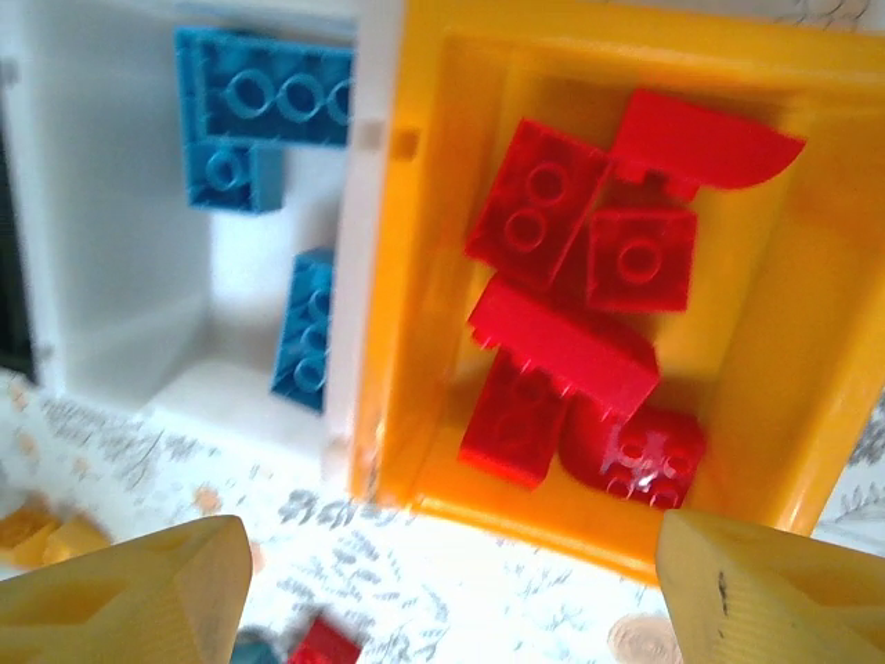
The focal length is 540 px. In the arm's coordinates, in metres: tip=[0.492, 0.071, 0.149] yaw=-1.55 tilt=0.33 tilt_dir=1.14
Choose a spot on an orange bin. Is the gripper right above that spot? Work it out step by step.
Orange bin: pixel (389, 347)
Spot straight below the gripper: (531, 358)
Gap right in the picture ≈ -0.032 m
Gap up in the picture ≈ 0.016 m
Picture right, in the arm's axes = (cos(yaw), sin(yaw)) = (cos(-1.55), sin(-1.55)) = (0.021, -1.000)
Picture up, in the arm's axes = (-sin(yaw), cos(yaw)) = (1.000, 0.021)
Move = gap right × picture right + gap up × picture up = -0.032 × (0.021, -1.000) + 0.016 × (1.000, 0.021) = (0.015, 0.032) m
Goal = tip + move = (0.492, 0.071) + (0.015, 0.032) = (0.507, 0.103) m
Length of the move = √(0.015² + 0.032²) = 0.035 m
Lined up (within 0.02 m)? 0.035 ≥ 0.02, so no
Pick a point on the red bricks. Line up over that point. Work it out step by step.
Red bricks: pixel (553, 347)
Spot straight below the gripper: (531, 358)
Gap right in the picture ≈ 0.007 m
Gap up in the picture ≈ 0.004 m
Picture right, in the arm's axes = (cos(yaw), sin(yaw)) = (cos(-1.55), sin(-1.55)) = (0.021, -1.000)
Picture up, in the arm's axes = (-sin(yaw), cos(yaw)) = (1.000, 0.021)
Move = gap right × picture right + gap up × picture up = 0.007 × (0.021, -1.000) + 0.004 × (1.000, 0.021) = (0.004, -0.007) m
Goal = tip + move = (0.492, 0.071) + (0.004, -0.007) = (0.496, 0.064) m
Length of the move = √(0.004² + (-0.007)²) = 0.008 m
Lined up to begin with (within 0.02 m)? 0.008 < 0.02, so yes
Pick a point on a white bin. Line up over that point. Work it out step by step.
White bin: pixel (126, 306)
Spot straight below the gripper: (531, 358)
Gap right in the picture ≈ -0.152 m
Gap up in the picture ≈ 0.013 m
Picture right, in the arm's axes = (cos(yaw), sin(yaw)) = (cos(-1.55), sin(-1.55)) = (0.021, -1.000)
Picture up, in the arm's axes = (-sin(yaw), cos(yaw)) = (1.000, 0.021)
Move = gap right × picture right + gap up × picture up = -0.152 × (0.021, -1.000) + 0.013 × (1.000, 0.021) = (0.010, 0.152) m
Goal = tip + move = (0.492, 0.071) + (0.010, 0.152) = (0.502, 0.223) m
Length of the move = √(0.010² + 0.152²) = 0.152 m
Lined up to begin with (within 0.02 m)? 0.152 ≥ 0.02, so no
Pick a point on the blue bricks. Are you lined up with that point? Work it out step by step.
Blue bricks: pixel (264, 97)
Spot straight below the gripper: (531, 358)
Gap right in the picture ≈ -0.088 m
Gap up in the picture ≈ 0.085 m
Picture right, in the arm's axes = (cos(yaw), sin(yaw)) = (cos(-1.55), sin(-1.55)) = (0.021, -1.000)
Picture up, in the arm's axes = (-sin(yaw), cos(yaw)) = (1.000, 0.021)
Move = gap right × picture right + gap up × picture up = -0.088 × (0.021, -1.000) + 0.085 × (1.000, 0.021) = (0.083, 0.090) m
Goal = tip + move = (0.492, 0.071) + (0.083, 0.090) = (0.575, 0.161) m
Length of the move = √(0.083² + 0.090²) = 0.122 m
Lined up (within 0.02 m)? 0.122 ≥ 0.02, so no
